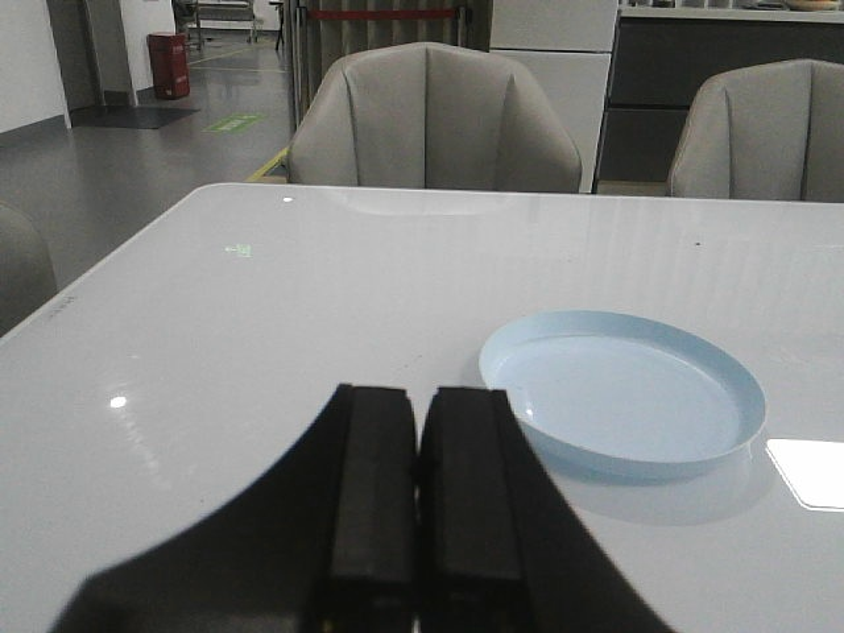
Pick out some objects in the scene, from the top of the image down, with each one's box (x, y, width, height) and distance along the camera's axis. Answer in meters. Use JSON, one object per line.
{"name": "beige upholstered chair", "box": [287, 42, 295, 151], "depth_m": 1.132}
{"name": "beige upholstered chair", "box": [667, 59, 177, 143], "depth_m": 1.015}
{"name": "beige upholstered chair", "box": [0, 203, 57, 133], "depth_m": 0.716}
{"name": "light blue plate", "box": [480, 311, 285, 168], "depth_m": 0.454}

